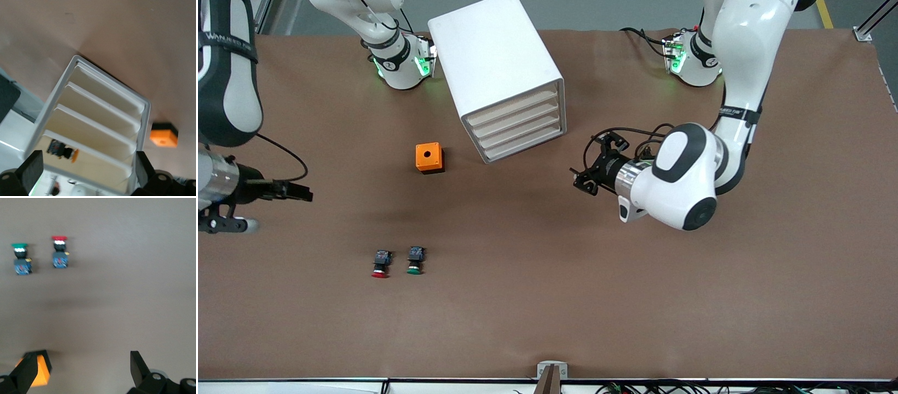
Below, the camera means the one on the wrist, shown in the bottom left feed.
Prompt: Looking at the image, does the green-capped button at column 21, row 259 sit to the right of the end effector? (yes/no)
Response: no

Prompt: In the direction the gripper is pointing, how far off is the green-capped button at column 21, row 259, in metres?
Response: 0.253 metres

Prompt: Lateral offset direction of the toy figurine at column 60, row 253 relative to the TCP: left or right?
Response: left

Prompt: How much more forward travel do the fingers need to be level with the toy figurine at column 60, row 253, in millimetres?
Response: 249 millimetres

